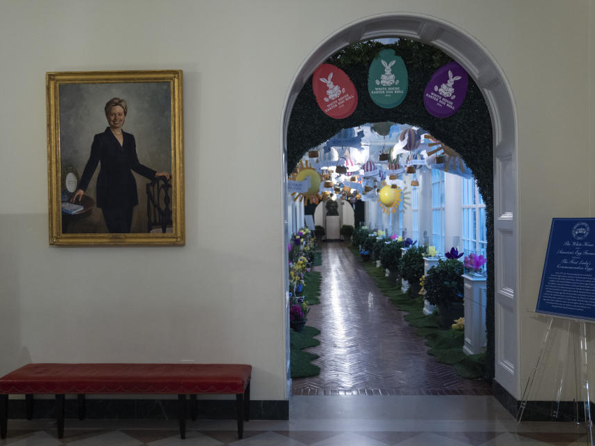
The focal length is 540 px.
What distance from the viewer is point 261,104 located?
4.72m

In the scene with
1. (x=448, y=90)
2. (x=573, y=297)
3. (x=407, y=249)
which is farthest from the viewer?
(x=407, y=249)

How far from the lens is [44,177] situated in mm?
4779

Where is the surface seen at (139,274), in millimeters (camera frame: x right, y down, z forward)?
(-1390, 450, 4771)

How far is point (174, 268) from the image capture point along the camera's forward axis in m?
4.76

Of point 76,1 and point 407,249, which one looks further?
point 407,249

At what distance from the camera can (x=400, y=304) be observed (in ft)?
37.0

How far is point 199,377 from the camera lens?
4231 mm

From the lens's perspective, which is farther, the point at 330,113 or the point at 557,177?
the point at 330,113

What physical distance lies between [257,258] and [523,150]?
8.05 feet

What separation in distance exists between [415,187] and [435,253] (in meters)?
4.05

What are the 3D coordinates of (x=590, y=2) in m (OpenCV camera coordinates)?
(2.47, -1.86, 4.60)

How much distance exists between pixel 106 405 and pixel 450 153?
4.80 metres

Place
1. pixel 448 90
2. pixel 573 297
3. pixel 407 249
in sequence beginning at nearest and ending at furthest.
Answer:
pixel 573 297 → pixel 448 90 → pixel 407 249

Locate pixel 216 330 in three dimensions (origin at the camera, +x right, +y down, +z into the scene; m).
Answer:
(-0.70, 0.94, 4.74)

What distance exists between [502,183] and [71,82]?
13.1ft

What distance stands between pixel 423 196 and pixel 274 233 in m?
8.67

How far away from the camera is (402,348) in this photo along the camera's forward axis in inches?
298

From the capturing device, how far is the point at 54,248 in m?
4.79

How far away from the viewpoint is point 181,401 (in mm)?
4285

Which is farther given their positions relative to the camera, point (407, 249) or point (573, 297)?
point (407, 249)

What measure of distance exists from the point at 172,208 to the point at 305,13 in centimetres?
204

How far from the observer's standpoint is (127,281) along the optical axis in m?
4.78
